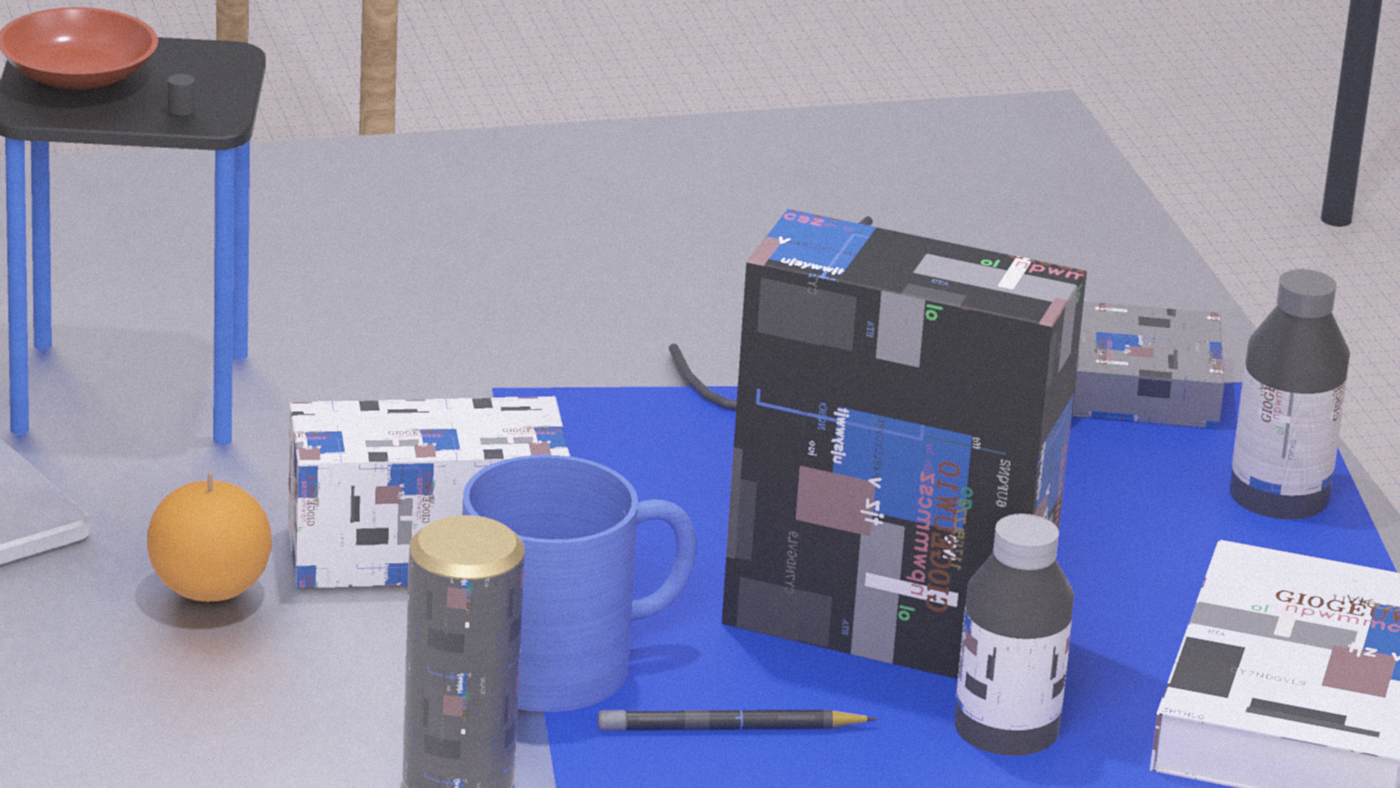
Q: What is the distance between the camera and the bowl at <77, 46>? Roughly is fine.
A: 8 ft
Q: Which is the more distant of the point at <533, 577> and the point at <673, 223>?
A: The point at <673, 223>
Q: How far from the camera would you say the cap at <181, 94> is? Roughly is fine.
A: 8 ft
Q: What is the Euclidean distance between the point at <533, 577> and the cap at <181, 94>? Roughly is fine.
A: 1 ft
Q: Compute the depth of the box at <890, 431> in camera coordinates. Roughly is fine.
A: 7 ft
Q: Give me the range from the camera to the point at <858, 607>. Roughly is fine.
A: 8 ft
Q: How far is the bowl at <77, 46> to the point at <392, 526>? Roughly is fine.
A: 1 ft
